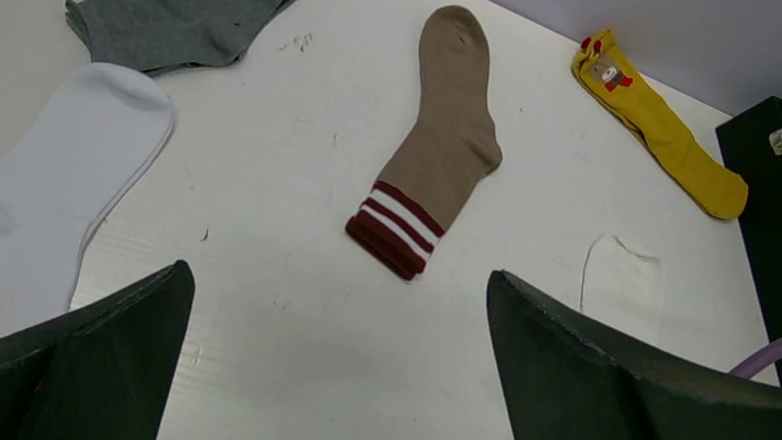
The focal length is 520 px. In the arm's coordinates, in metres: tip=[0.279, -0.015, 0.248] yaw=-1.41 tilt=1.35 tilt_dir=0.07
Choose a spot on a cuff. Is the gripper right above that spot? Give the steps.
Cuff: pixel (394, 228)
Where the gripper would land: (223, 386)
Gap right in the image ≈ 0.123 m
Gap up in the image ≈ 0.133 m
Image right, in the arm's axes = (cos(yaw), sin(yaw)) = (cos(-1.41), sin(-1.41)) = (0.160, -0.987)
Image up, in the arm's axes = (-sin(yaw), cos(yaw)) = (0.987, 0.160)
Move = gap right * image right + gap up * image up = 0.123 * (0.160, -0.987) + 0.133 * (0.987, 0.160) = (0.151, -0.100) m
New position = tip + move = (0.279, -0.015) + (0.151, -0.100) = (0.430, -0.115) m
Length of the move = sqrt(0.151^2 + (-0.100)^2) = 0.181 m
Lined up (within 0.02 m)? 0.181 >= 0.02, so no
